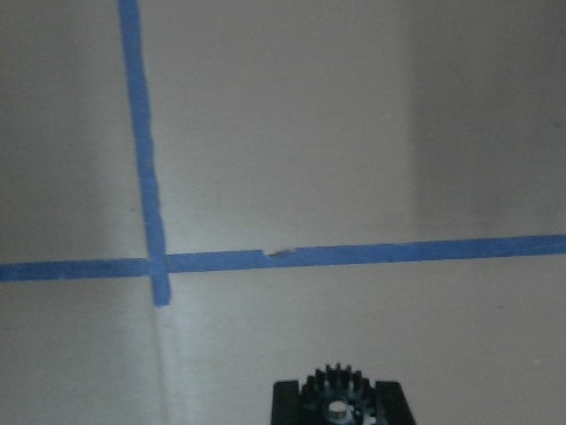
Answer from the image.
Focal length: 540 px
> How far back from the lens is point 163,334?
28.8cm
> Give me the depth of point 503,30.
25.0cm
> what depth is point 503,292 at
27.1cm
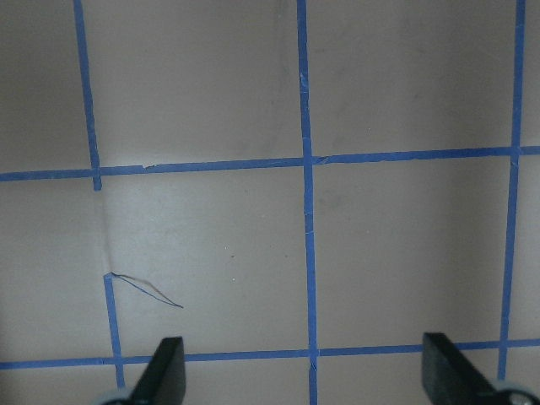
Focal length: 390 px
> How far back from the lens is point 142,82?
43.8cm
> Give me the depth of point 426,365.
14.1cm
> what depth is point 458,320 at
48.6cm
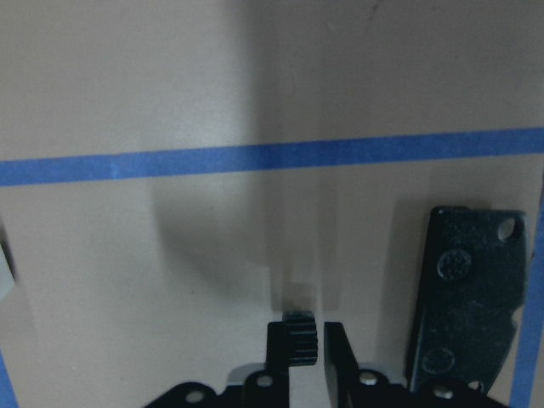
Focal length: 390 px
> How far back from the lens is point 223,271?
16.4cm
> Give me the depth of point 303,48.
13.9cm
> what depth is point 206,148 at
14.9cm
